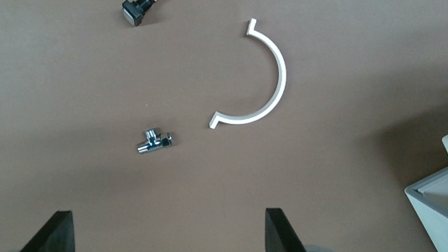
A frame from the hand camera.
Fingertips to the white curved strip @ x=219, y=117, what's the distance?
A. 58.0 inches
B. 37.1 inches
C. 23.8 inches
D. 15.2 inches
D

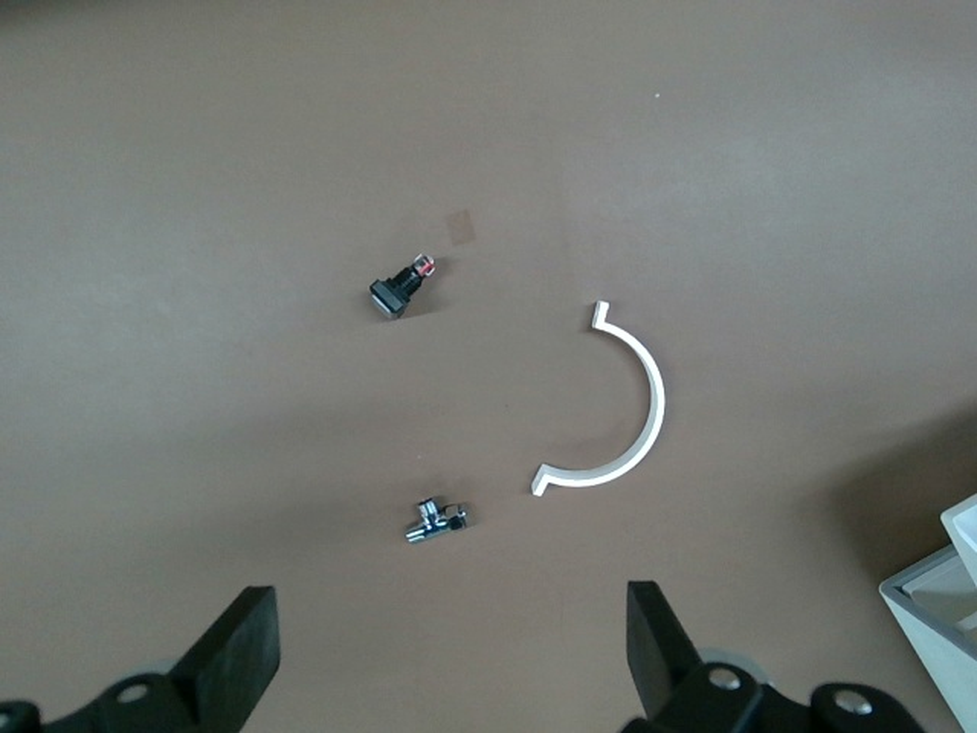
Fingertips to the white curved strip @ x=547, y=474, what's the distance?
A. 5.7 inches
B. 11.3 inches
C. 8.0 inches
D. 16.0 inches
D

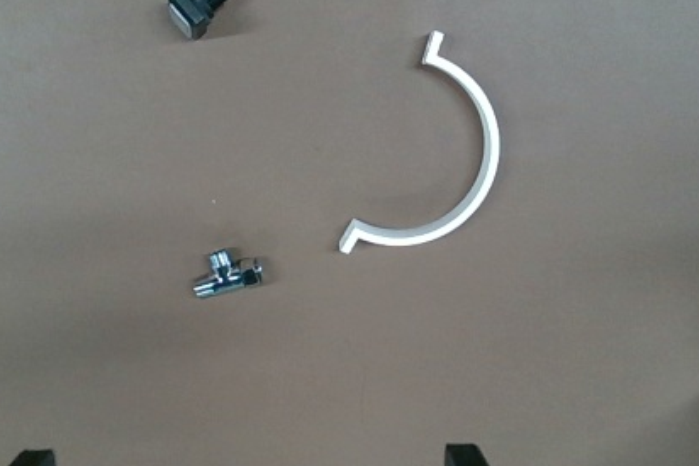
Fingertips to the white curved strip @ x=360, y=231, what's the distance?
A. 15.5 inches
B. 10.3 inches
A

